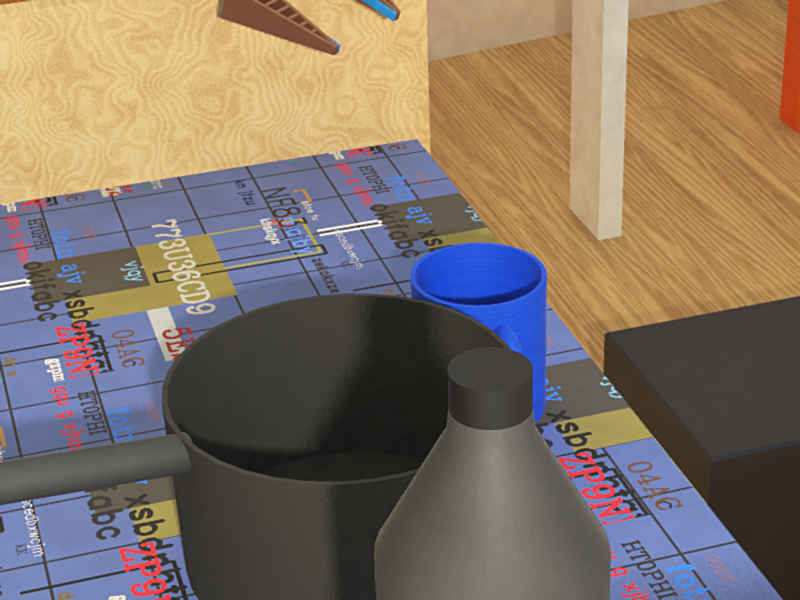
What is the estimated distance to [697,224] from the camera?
322.6cm

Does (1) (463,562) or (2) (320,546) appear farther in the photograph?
(2) (320,546)

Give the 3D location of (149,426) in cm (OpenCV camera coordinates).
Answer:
(-16.4, 8.3, 117.7)

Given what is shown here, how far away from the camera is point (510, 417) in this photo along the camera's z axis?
0.626m

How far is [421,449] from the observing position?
1123mm

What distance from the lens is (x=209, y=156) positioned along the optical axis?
59.50 inches

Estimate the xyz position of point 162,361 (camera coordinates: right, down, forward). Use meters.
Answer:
(-0.165, 0.043, 1.249)

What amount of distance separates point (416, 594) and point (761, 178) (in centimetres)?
284.1

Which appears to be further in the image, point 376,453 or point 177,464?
point 376,453

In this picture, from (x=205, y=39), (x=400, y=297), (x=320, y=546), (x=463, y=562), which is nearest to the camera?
(x=463, y=562)

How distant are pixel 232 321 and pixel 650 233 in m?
2.211

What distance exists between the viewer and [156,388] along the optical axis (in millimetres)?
1218

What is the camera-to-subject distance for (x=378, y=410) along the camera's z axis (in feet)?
3.677

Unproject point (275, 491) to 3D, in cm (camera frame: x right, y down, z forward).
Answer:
(-6.4, 9.8, 92.2)

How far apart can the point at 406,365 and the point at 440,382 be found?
0.079ft

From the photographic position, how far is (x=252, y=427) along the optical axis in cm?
110.2

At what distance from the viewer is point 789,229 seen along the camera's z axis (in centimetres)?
319.7

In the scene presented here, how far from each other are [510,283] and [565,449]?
119 mm

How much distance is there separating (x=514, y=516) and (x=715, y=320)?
1.838m

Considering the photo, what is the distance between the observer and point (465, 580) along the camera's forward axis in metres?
0.633

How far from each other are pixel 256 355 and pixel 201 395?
4.7 centimetres

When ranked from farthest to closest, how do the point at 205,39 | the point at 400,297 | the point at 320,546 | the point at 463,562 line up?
the point at 205,39
the point at 400,297
the point at 320,546
the point at 463,562
